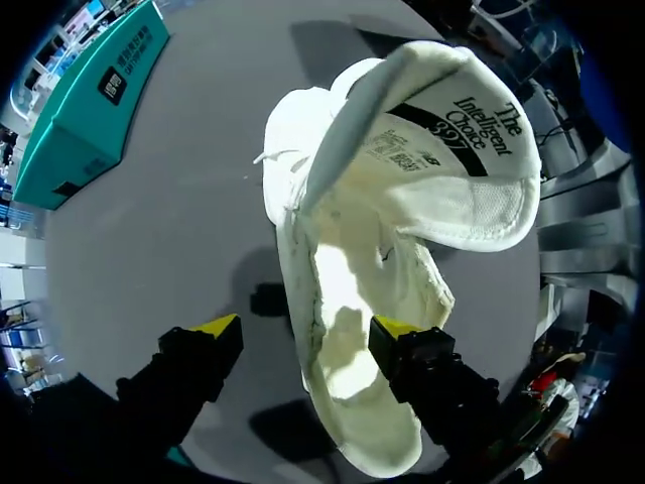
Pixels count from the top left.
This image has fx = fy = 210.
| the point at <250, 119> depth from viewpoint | 20 cm |
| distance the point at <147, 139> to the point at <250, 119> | 15 cm |
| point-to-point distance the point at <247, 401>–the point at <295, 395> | 5 cm |
